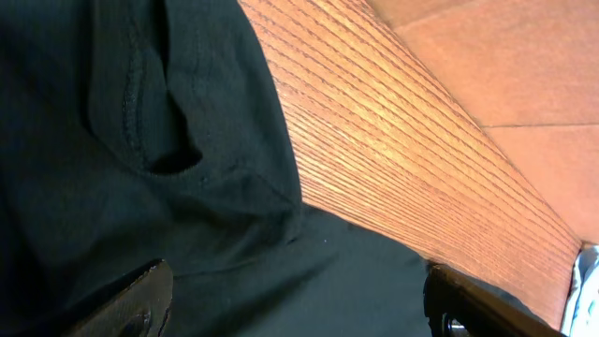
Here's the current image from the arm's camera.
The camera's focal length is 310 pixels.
- Which vertical way does the arm shift, in its camera's picture, to aim straight at the black T-shirt seen at [113, 187]?
= up
- How far does the black T-shirt seen at [113, 187] sit to either side of the jaws? Measure in inches.
= 2.9 left
- Suppose you drive the end effector forward by 3 in. Would you still come up short of the black T-shirt seen at [113, 187]? (yes/no)
= No
